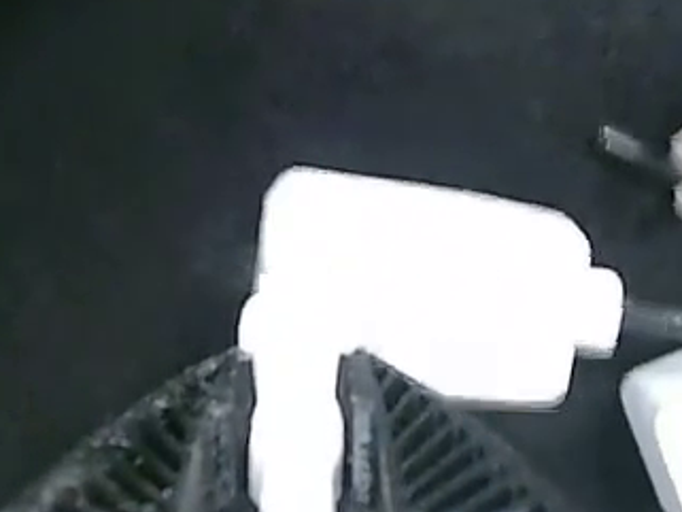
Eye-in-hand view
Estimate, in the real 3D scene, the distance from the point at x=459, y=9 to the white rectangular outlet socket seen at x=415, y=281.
0.041 m
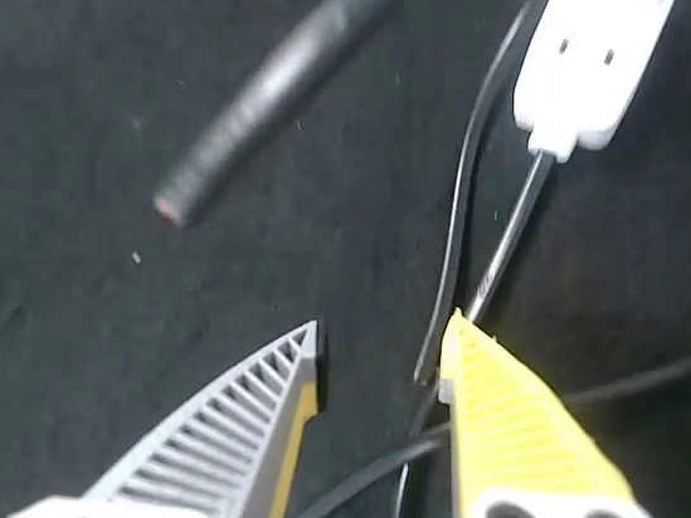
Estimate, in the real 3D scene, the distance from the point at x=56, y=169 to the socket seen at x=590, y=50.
0.179 m
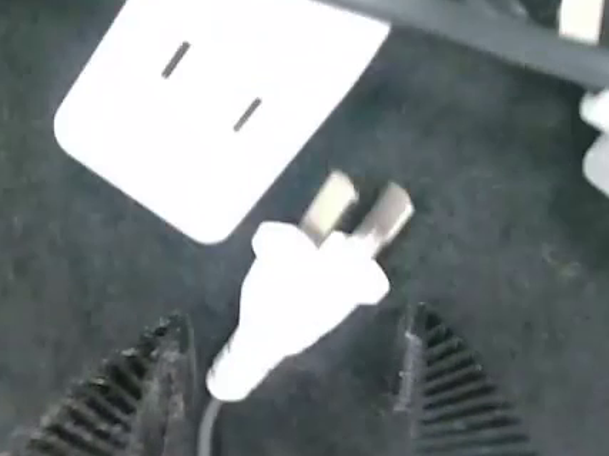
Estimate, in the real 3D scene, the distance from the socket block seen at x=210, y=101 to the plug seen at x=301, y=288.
0.038 m
